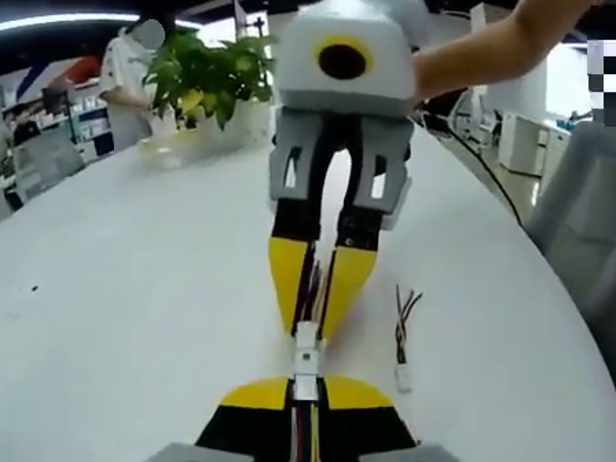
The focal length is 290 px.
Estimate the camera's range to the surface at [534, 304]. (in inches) About 7.4 inches.
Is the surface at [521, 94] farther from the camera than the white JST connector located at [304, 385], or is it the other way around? The surface at [521, 94].
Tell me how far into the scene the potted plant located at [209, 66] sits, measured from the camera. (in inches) About 22.2 inches.
